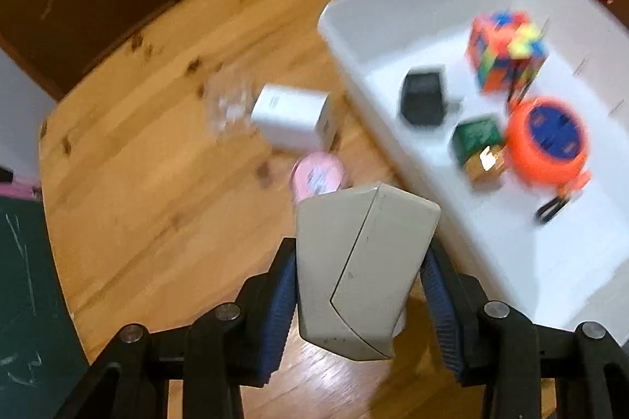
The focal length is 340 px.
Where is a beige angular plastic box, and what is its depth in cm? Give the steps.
Position in the image: (363, 266)
Opposite edges: (296, 247), (412, 286)
Span in the image = √((412 − 296)² + (286 − 247)²) = 122 px
Real span ≈ 3.8 cm
Distance = focal length × real span ÷ span in the image = 340 × 3.8 ÷ 122 = 10.6 cm
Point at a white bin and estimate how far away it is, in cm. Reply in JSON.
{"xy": [413, 4], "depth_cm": 28.4}
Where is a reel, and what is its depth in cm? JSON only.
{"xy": [548, 140], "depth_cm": 23.9}
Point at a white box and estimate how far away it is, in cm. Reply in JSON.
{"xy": [295, 116], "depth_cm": 24.5}
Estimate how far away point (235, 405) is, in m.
0.047
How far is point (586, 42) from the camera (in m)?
0.268
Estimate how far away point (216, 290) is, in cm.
24.8
